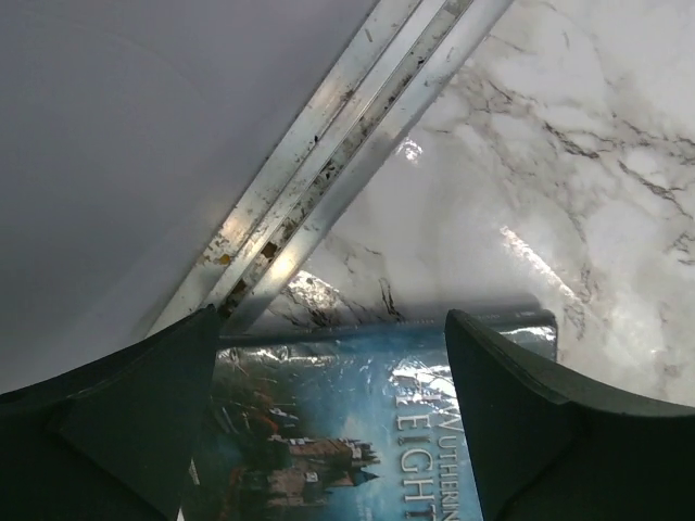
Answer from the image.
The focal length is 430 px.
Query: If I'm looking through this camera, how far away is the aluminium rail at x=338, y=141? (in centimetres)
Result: 21.2 cm.
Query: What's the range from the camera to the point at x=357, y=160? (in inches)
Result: 8.4 in.
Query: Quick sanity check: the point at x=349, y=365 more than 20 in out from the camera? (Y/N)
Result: N.
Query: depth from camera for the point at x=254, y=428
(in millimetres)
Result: 233 mm.
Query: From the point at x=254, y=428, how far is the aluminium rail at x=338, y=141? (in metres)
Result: 0.159 m.
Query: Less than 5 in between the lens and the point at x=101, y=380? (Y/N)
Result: Y.
